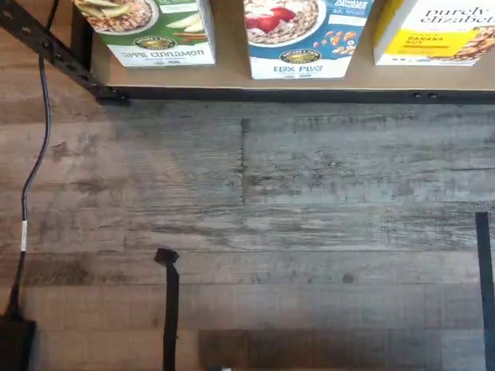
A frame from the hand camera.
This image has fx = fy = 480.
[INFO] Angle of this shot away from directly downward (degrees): 6°
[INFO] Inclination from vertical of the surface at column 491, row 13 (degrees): 1°
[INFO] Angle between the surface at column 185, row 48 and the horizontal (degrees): 89°
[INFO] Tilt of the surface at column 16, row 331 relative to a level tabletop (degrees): 0°
